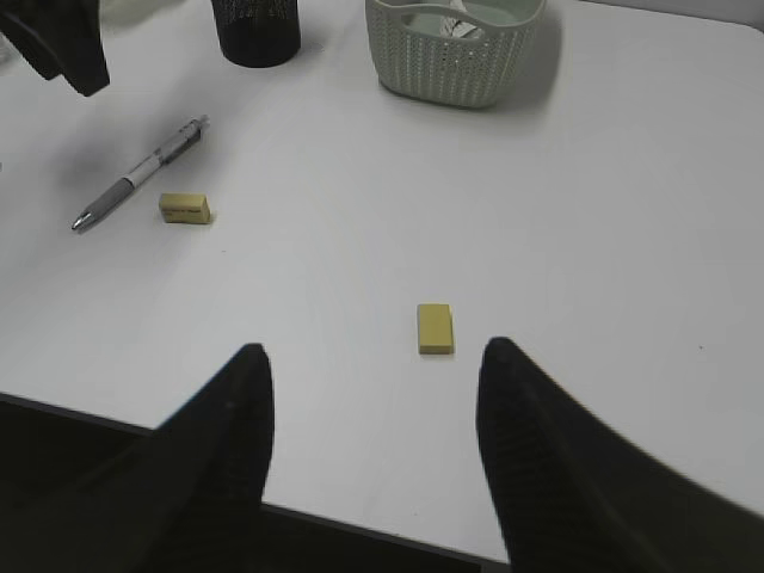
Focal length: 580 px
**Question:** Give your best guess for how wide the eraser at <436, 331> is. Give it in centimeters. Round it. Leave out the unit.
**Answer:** 2

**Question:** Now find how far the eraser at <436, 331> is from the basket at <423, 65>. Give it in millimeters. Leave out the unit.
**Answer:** 242

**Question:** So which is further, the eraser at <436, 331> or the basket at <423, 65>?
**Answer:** basket

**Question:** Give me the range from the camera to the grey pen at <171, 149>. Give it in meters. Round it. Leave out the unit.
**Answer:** 0.47

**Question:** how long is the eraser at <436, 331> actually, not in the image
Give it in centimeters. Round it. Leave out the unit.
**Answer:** 3

